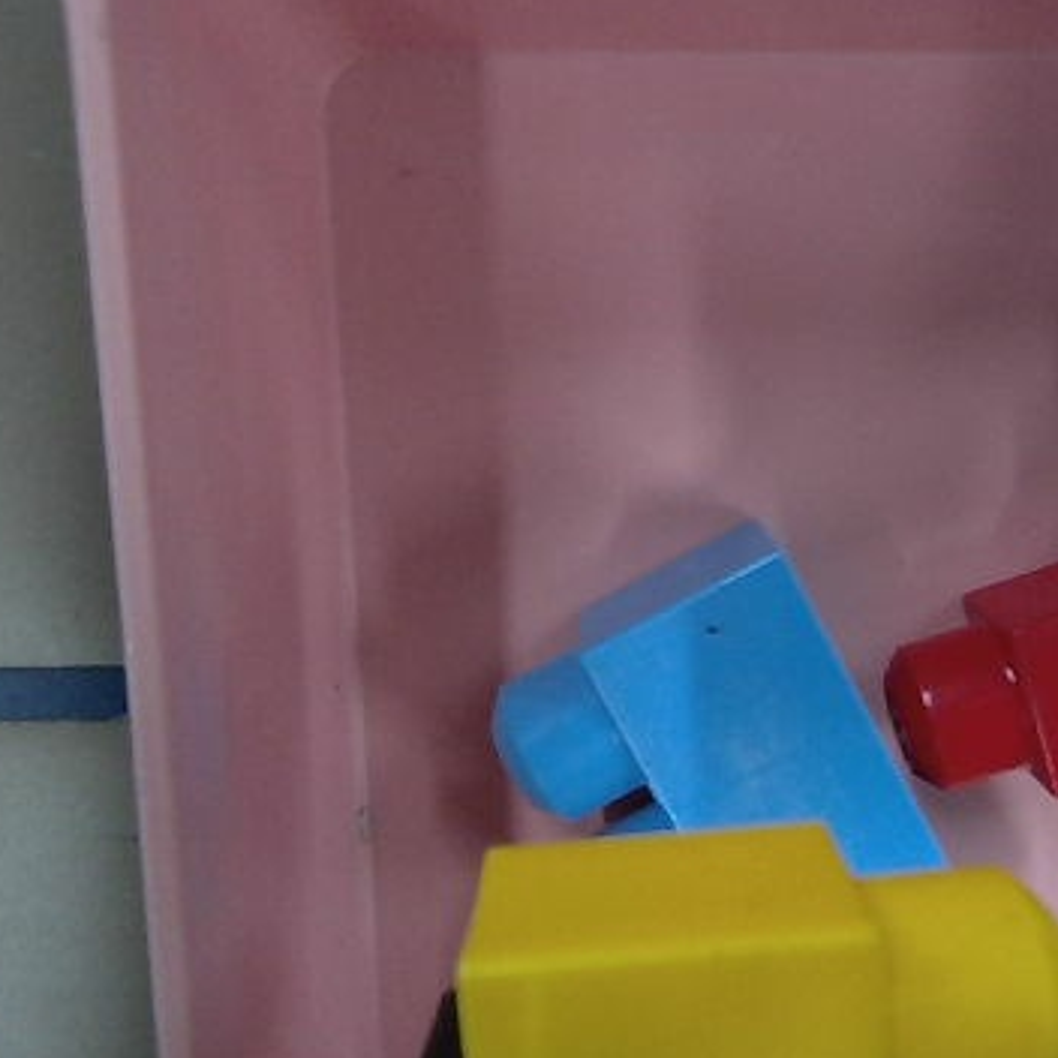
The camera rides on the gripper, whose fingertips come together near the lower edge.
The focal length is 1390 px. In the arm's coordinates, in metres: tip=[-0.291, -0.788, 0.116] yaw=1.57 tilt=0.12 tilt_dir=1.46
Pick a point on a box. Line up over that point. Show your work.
Box: at (587, 193)
Going straight down, the gripper lands at: (792, 1046)
Offset right in the picture: about -0.017 m
Offset up in the picture: about 0.108 m
Picture right, in the arm's axes = (cos(yaw), sin(yaw)) = (cos(1.57), sin(1.57)) = (0.001, 1.000)
Picture up, in the arm's axes = (-sin(yaw), cos(yaw)) = (-1.000, 0.001)
Move = offset right * picture right + offset up * picture up = -0.017 * (0.001, 1.000) + 0.108 * (-1.000, 0.001) = (-0.108, -0.017) m
Target = tip + move = (-0.291, -0.788) + (-0.108, -0.017) = (-0.399, -0.805) m
Distance to move = sqrt((-0.108)^2 + (-0.017)^2) = 0.109 m
Lined up already (within 0.02 m)? 0.109 >= 0.02, so no
